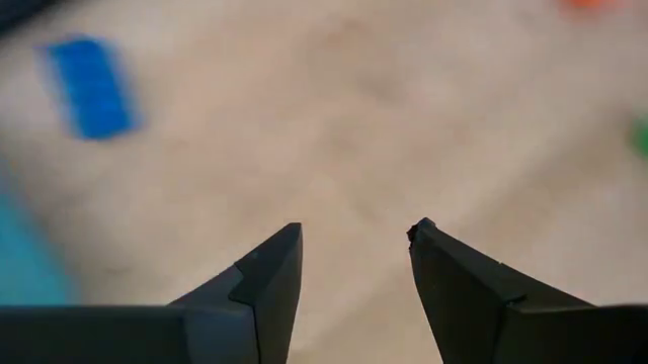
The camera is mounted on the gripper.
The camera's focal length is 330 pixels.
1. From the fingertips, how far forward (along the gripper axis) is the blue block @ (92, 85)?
Something like 13.3cm.
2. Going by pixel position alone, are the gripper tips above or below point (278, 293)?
The gripper tips appear above point (278, 293) in the picture.
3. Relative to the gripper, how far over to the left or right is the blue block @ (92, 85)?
Roughly 17.0cm to the left.
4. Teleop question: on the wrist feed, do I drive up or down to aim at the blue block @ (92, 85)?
Up, toward the blue block @ (92, 85).
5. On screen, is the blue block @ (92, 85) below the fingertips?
No.
